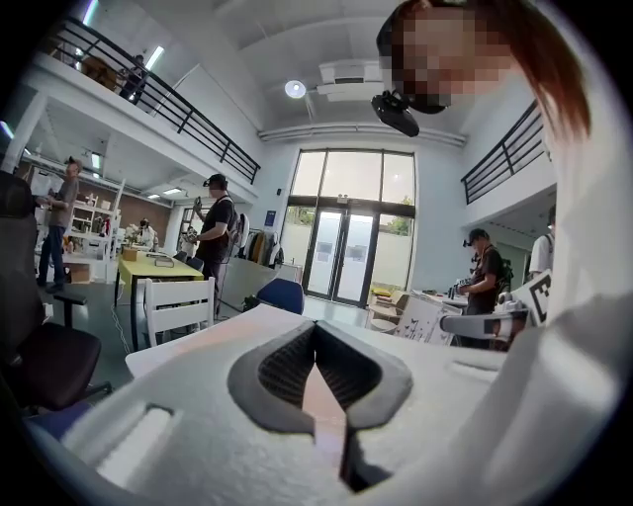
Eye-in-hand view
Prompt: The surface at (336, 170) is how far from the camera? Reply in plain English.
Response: The depth of the surface at (336, 170) is 414 cm.

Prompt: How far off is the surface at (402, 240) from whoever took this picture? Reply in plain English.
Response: As far as I can tell, the surface at (402, 240) is 351 cm from the camera.

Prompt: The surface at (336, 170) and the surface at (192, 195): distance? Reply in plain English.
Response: The real-world distance between the surface at (336, 170) and the surface at (192, 195) is approximately 547 cm.

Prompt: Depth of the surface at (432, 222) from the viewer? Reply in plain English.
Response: The surface at (432, 222) has a depth from the camera of 309 cm.

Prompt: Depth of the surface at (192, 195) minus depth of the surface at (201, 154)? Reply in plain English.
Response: Subtracting the depth of the surface at (201, 154) from that of the surface at (192, 195) gives 235 cm.

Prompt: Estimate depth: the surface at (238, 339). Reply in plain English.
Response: The scene depth at the surface at (238, 339) is 46 cm.

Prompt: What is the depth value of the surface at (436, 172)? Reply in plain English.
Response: Seen from the camera, the surface at (436, 172) lies at a depth of 315 cm.

